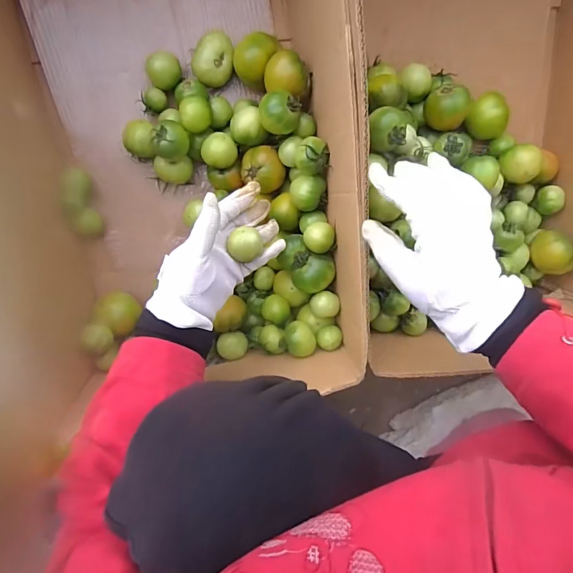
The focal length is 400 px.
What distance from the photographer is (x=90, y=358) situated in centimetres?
48.4

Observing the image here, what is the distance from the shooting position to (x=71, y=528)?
29.2 cm

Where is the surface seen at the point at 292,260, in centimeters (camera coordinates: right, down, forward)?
(0.7, -3.3, 48.8)

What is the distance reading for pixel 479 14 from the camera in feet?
1.71

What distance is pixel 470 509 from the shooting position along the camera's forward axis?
0.20 metres

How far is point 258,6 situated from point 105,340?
0.46 m

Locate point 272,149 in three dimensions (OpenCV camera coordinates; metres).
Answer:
(-0.017, -0.167, 0.484)

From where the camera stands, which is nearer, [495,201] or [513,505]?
[513,505]

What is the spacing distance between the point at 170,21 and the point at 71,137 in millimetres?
193

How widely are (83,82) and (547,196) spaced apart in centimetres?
62.5

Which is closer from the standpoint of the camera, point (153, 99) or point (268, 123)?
point (268, 123)

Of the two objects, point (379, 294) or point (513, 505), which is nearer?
point (513, 505)

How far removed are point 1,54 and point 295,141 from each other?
0.31 metres

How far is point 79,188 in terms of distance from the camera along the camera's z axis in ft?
1.54

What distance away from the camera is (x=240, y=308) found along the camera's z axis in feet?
1.72

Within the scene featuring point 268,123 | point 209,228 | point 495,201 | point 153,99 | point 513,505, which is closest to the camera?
point 513,505

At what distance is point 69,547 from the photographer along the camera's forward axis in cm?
28.8

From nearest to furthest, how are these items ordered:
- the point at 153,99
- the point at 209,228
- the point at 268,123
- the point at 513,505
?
the point at 513,505 < the point at 209,228 < the point at 268,123 < the point at 153,99

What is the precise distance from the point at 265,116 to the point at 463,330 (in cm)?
30.7

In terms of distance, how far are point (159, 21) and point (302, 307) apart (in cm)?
40.8

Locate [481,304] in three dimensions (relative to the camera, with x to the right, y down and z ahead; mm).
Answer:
(159, 15, 324)

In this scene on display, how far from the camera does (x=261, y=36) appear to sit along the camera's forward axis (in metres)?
0.47

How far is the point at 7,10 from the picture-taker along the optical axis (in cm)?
39.0
